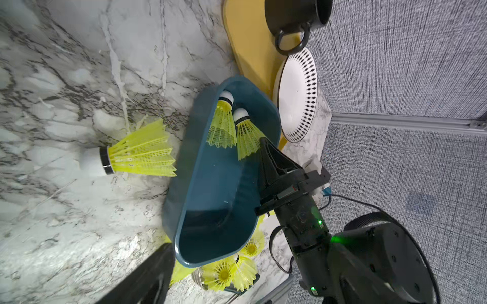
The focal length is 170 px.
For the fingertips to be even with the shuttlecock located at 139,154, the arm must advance 0.09 meters.
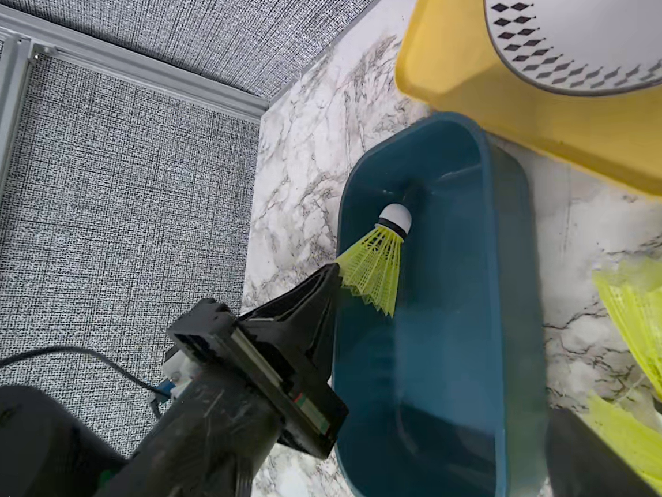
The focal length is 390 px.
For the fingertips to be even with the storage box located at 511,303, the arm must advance 0.11 meters.
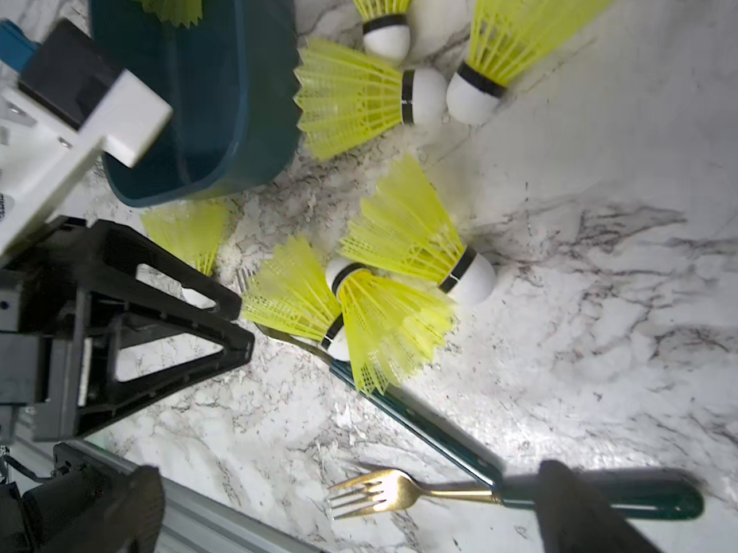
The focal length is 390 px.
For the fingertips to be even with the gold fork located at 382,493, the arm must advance 0.10 meters.
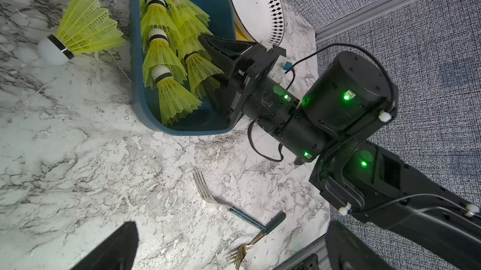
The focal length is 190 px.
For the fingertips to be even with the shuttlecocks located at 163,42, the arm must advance 0.22 meters.
